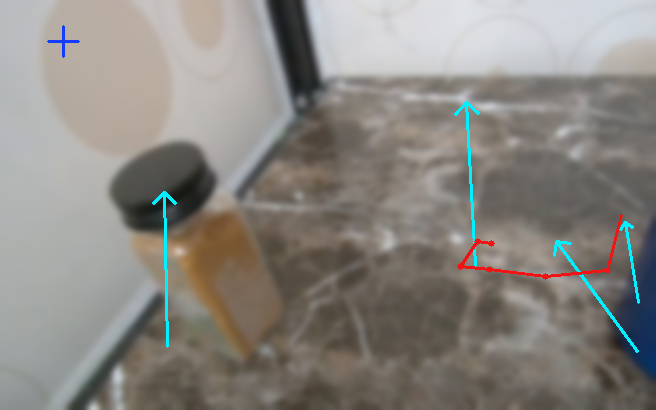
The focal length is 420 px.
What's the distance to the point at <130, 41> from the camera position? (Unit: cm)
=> 33.0 cm
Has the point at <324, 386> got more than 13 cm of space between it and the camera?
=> yes
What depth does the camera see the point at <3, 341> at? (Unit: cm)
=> 25.7 cm
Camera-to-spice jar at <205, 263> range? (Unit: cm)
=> 19.0 cm
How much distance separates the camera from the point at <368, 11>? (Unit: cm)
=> 46.1 cm
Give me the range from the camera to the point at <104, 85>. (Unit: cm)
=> 31.3 cm
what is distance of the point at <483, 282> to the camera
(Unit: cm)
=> 23.6 cm
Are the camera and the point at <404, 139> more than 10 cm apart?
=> yes
